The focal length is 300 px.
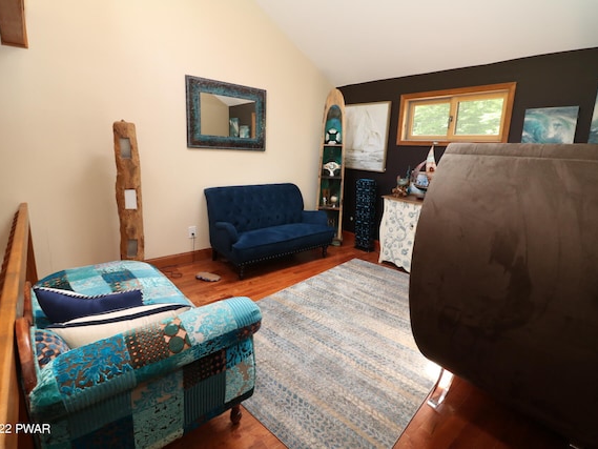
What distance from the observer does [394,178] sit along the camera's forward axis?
397 cm

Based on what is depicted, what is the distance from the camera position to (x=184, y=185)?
329cm

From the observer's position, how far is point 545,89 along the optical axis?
2.69 metres

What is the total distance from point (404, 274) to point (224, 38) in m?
3.24

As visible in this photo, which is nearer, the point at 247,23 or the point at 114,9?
the point at 114,9

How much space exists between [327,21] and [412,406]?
368 cm

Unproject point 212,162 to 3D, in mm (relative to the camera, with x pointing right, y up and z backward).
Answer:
(-974, 704, -3457)

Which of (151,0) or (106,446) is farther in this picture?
(151,0)

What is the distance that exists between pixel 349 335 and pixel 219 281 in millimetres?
1468

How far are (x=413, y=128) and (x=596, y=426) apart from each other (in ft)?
11.3

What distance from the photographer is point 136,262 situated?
7.28 feet

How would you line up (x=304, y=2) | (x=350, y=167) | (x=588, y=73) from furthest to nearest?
(x=350, y=167), (x=304, y=2), (x=588, y=73)

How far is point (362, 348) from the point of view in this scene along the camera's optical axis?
80.5 inches

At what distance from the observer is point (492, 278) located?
3.53 feet

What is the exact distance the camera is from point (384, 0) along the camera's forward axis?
2796 mm

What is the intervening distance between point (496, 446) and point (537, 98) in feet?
9.61

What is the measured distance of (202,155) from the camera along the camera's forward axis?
3.36 m

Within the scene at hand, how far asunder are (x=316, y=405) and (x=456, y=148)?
1436mm

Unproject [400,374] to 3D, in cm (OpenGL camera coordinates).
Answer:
(62, -92, -181)

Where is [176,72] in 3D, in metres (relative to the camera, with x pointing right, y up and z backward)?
(-1.21, 1.51, -3.03)

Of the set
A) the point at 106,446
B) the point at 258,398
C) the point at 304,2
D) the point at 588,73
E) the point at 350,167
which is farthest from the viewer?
the point at 350,167

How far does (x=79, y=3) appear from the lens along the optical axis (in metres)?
2.49

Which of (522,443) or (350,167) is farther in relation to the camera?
(350,167)
